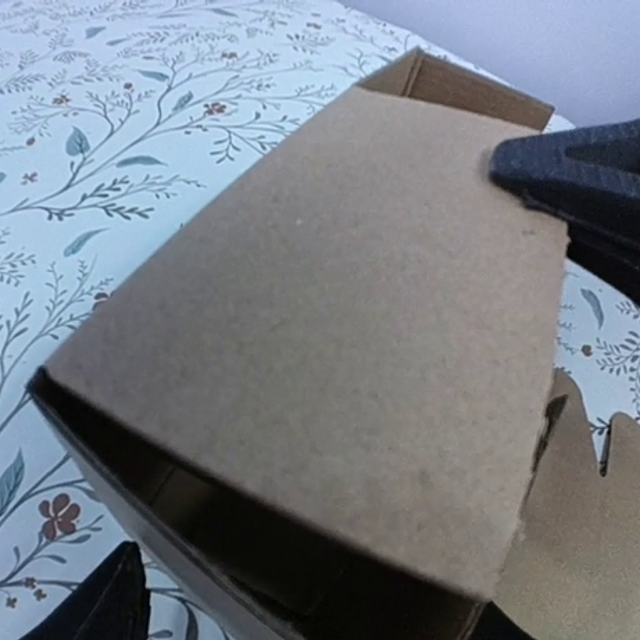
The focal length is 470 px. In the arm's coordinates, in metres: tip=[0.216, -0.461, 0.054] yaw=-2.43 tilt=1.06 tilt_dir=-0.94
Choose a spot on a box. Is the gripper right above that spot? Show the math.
Box: at (303, 401)
Spot straight below the gripper: (277, 570)
Error right in the image ≈ -0.006 m (measured in the arm's xy plane; from this camera angle, the point appears right of the landing spot)
Error up in the image ≈ 0.012 m
Image right, in the arm's axes = (cos(yaw), sin(yaw)) = (cos(-2.43), sin(-2.43)) = (-0.757, -0.653)
Image up, in the arm's axes = (-sin(yaw), cos(yaw)) = (0.653, -0.757)
Move = error right × image right + error up × image up = -0.006 × (-0.757, -0.653) + 0.012 × (0.653, -0.757) = (0.012, -0.005) m
New position = tip + move = (0.216, -0.461) + (0.012, -0.005) = (0.228, -0.466) m
Length of the move = √(0.012² + (-0.005)²) = 0.013 m
Lined up (within 0.02 m)? 0.013 < 0.02, so yes
